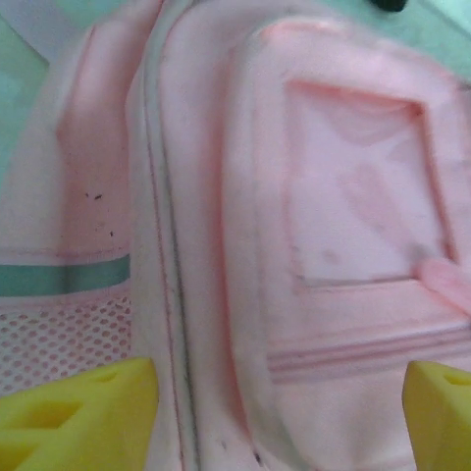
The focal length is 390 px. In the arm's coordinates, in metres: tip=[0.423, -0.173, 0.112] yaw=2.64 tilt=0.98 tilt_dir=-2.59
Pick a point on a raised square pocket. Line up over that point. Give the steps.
Raised square pocket: at (362, 187)
Spot straight below the gripper: (238, 379)
Offset right in the picture ~ 0.047 m
Offset up in the picture ~ 0.072 m
Picture right, in the arm's axes = (cos(yaw), sin(yaw)) = (cos(2.64), sin(2.64)) = (-0.877, 0.481)
Picture up, in the arm's axes = (-sin(yaw), cos(yaw)) = (-0.481, -0.877)
Move = offset right * picture right + offset up * picture up = 0.047 * (-0.877, 0.481) + 0.072 * (-0.481, -0.877) = (-0.076, -0.041) m
Target = tip + move = (0.423, -0.173) + (-0.076, -0.041) = (0.347, -0.214) m
Distance to move = sqrt((-0.076)**2 + (-0.041)**2) = 0.086 m
Lined up already (within 0.02 m)? 0.086 >= 0.02, so no
